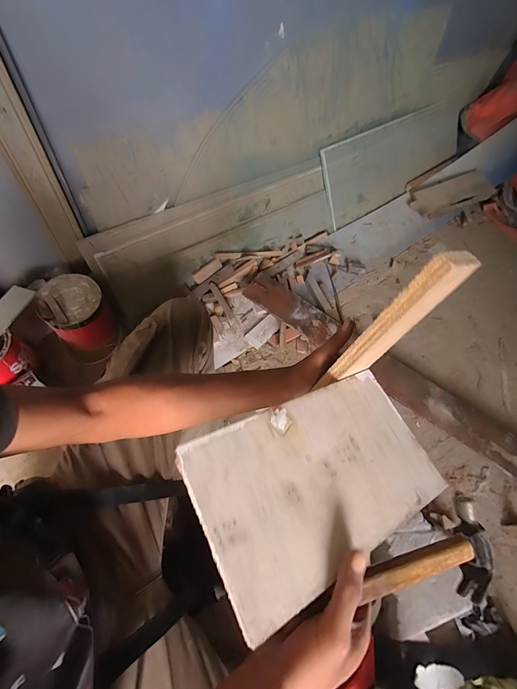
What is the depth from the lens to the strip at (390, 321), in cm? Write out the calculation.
Edge pixels: (316, 389), (468, 252)
Actual size across the view ~ 21.6 cm
Size in the image = sqrt((468 - 316)**2 + (389 - 252)**2) = 205 px
Focal length ~ 310 px
Depth = focal length * actual size / size in the image = 310 * 21.6 / 205 = 32.7 cm
